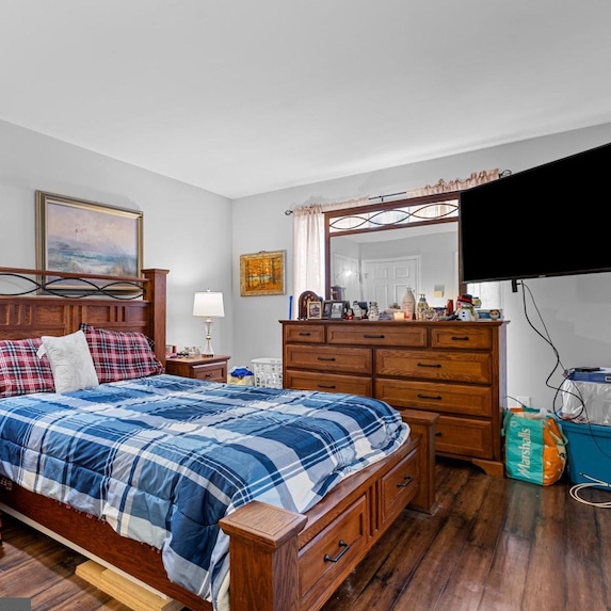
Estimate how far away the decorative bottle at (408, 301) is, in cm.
365.4
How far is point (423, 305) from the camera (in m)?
3.504
